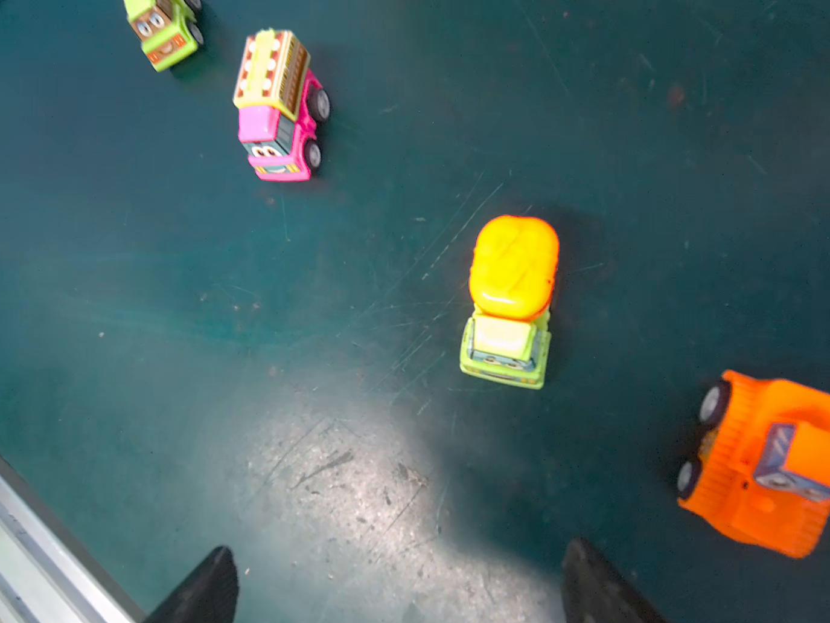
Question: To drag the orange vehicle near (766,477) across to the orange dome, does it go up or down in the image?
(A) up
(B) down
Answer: (A) up

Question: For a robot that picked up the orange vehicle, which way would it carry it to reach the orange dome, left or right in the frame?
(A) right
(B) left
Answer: (B) left

